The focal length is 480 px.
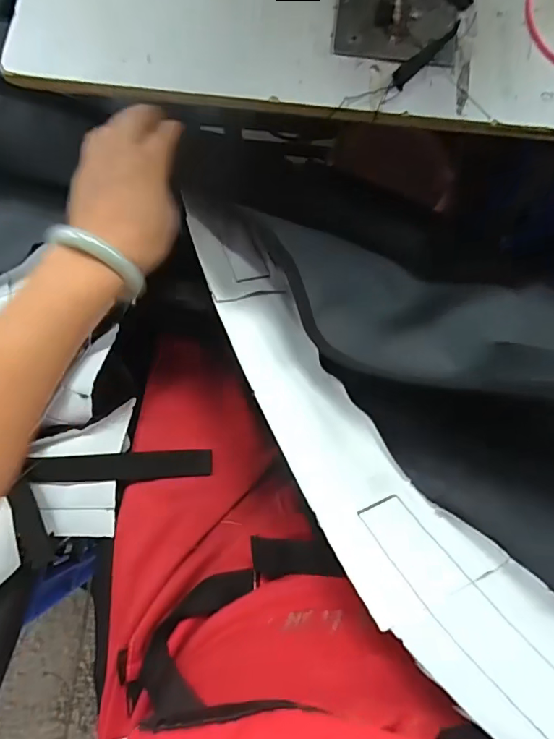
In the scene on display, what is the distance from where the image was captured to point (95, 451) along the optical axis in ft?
1.41

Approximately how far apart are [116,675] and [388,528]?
0.23 metres

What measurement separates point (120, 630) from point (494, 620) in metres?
0.27

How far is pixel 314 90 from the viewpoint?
1.194 feet

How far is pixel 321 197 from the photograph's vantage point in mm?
532

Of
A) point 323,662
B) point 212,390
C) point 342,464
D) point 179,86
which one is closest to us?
point 323,662

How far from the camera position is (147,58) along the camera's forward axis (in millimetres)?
373

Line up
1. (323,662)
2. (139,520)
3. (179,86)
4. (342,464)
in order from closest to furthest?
(323,662) → (342,464) → (179,86) → (139,520)

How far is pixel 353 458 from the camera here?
0.34 m

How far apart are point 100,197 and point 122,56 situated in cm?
12.8

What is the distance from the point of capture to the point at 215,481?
42.6 cm

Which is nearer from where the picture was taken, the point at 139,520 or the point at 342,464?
the point at 342,464

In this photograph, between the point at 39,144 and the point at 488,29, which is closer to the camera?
the point at 488,29

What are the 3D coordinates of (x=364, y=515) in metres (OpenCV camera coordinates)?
(0.057, 0.095, 0.311)

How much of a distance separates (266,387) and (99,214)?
0.17 m

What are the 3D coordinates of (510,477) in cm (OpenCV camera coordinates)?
(15.2, 7.1, 31.3)

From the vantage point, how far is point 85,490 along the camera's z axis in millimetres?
430

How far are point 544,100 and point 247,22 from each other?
0.24 m

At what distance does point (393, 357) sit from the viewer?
0.36 m

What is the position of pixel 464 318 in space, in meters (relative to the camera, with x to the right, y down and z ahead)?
(0.162, -0.044, 0.414)

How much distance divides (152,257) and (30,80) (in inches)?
6.77

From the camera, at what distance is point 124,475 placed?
16.83 inches

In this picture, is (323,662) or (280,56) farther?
(280,56)
